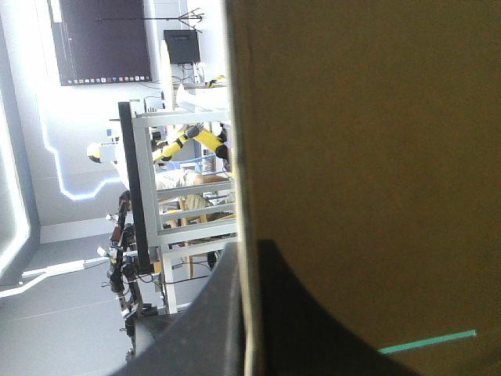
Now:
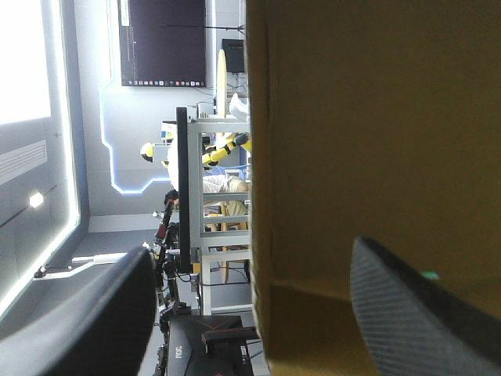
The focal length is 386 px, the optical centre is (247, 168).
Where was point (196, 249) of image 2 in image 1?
[155, 248]
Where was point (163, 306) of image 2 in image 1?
[126, 310]
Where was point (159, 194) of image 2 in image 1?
[113, 197]
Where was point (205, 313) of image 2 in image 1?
[171, 311]
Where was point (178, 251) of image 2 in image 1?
[136, 252]
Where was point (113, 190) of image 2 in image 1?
[63, 197]
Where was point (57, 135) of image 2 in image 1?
out of view
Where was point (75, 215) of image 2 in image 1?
[24, 227]
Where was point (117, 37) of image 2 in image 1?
[50, 34]
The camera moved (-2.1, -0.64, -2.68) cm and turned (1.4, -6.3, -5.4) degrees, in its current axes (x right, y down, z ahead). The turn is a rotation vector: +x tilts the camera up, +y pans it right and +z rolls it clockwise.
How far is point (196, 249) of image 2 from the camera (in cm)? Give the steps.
Match in image 1: (155, 248)
Lens distortion: small
With the camera's turn undone = (155, 248) rotated by (-1.4, 6.3, 5.4) degrees = (191, 249)
Shift in x = 191 - 196 = -5 px, too small to triangulate
Depth ≈ 201.7 cm
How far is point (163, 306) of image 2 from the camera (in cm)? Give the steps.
Match in image 1: (126, 310)
Lens distortion: small
With the camera's turn undone = (126, 310) rotated by (-1.4, 6.3, 5.4) degrees = (157, 307)
Shift in x = 157 - 163 = -6 px, too small to triangulate
Depth ≈ 216.1 cm
